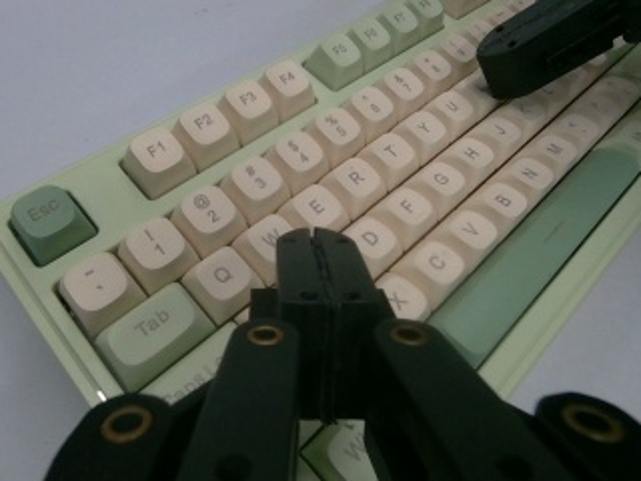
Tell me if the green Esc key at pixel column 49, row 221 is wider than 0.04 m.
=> nope
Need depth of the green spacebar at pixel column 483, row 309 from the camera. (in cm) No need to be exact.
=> Maybe 13 cm.
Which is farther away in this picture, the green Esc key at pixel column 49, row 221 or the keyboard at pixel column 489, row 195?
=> The keyboard is deeper.
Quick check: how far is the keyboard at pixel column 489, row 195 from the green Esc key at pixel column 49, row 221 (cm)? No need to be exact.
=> Straight line: 14 cm.
